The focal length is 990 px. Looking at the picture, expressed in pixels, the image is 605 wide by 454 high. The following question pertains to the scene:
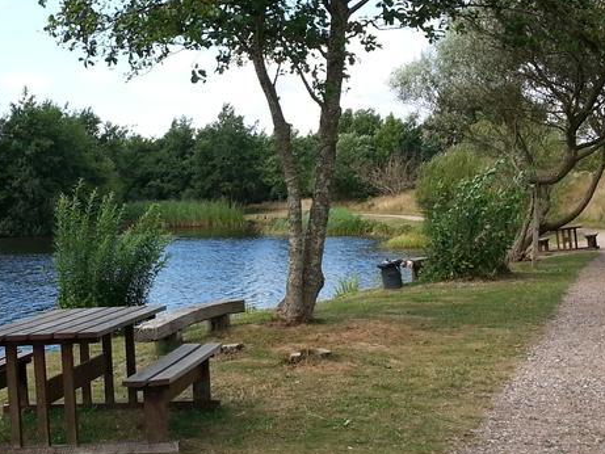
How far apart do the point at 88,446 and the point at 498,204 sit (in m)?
14.6

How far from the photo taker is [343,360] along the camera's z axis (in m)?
9.77

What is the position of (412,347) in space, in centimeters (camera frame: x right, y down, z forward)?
(119, 131, 1089)

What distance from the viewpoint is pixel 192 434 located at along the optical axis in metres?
6.66

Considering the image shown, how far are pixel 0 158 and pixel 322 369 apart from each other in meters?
52.0

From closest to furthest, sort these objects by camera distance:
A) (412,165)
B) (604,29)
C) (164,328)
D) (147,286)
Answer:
(164,328) < (147,286) < (604,29) < (412,165)

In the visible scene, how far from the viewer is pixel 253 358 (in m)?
9.97

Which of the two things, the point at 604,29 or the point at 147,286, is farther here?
the point at 604,29

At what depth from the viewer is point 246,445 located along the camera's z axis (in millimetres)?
6392

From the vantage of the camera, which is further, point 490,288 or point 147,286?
point 490,288

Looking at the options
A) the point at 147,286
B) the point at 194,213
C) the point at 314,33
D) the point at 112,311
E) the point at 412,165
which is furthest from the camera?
the point at 412,165

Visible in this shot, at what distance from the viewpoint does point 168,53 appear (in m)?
12.6

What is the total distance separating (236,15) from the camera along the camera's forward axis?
35.8 feet

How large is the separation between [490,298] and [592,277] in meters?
4.93

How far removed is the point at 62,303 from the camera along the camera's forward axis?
13.6 meters

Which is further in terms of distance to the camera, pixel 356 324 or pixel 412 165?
pixel 412 165

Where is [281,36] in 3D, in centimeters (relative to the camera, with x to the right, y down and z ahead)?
(-26, -225, 1190)

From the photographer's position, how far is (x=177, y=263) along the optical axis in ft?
109

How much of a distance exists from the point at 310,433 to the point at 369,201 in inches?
2259

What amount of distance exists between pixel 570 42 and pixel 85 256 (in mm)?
10931

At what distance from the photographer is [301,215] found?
1256 cm

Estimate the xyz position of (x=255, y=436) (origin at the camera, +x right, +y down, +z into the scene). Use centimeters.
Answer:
(-32, 142, 666)

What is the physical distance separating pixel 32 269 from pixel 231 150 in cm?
4485
